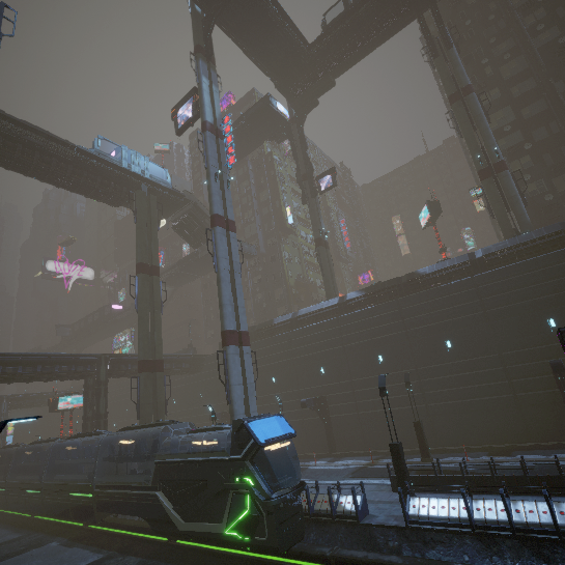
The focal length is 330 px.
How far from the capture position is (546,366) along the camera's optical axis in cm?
2178

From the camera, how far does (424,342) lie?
26921 millimetres

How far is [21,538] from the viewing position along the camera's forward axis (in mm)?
22882

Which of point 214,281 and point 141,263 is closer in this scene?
point 141,263

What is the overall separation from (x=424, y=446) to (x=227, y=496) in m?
13.5

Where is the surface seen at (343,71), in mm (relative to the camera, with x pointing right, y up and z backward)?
(7385, 25465, -40614)

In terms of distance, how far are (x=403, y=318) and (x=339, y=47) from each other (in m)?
31.1

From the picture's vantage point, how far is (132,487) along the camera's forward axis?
1789 centimetres

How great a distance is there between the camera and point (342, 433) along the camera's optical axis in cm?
2977

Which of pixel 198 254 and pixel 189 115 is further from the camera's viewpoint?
pixel 198 254

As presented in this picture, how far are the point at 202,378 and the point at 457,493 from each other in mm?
33031

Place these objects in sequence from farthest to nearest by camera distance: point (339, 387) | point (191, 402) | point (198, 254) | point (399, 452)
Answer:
point (198, 254) → point (191, 402) → point (339, 387) → point (399, 452)

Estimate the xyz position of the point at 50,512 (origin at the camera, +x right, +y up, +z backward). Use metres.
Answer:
(-16.80, -16.68, -23.73)

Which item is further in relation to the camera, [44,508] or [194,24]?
[194,24]

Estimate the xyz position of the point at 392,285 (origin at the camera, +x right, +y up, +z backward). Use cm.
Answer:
(985, -31, -2964)

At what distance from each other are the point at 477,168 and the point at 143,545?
1495 inches

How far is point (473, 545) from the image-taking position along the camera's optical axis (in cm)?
1082

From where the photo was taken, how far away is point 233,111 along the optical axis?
6700 centimetres

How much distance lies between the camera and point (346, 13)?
116 feet

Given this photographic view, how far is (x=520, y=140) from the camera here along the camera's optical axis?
33988 millimetres

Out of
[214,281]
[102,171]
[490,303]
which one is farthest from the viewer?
[214,281]

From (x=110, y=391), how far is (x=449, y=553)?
57.3 metres

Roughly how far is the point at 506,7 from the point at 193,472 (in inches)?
2124
